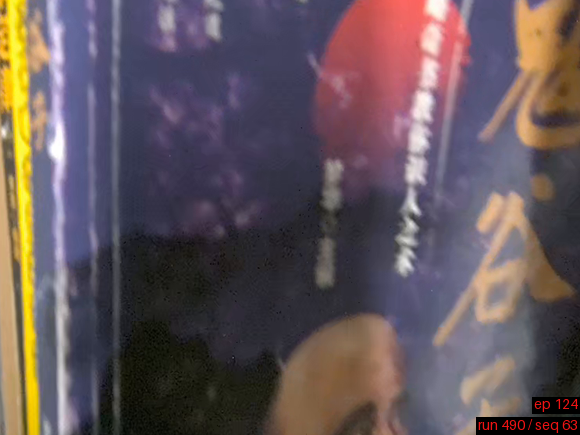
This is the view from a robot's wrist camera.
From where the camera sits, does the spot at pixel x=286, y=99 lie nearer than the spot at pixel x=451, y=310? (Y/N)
Y.
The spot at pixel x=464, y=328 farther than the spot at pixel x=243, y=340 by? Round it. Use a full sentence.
The extra depth of the spot at pixel x=464, y=328 over the spot at pixel x=243, y=340 is 0.04 m.
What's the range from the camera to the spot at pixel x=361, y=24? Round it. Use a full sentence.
The depth at the spot at pixel x=361, y=24 is 0.09 m.
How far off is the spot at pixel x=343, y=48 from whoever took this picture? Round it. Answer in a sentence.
The distance from the camera to the spot at pixel x=343, y=48 comes out to 0.09 m.
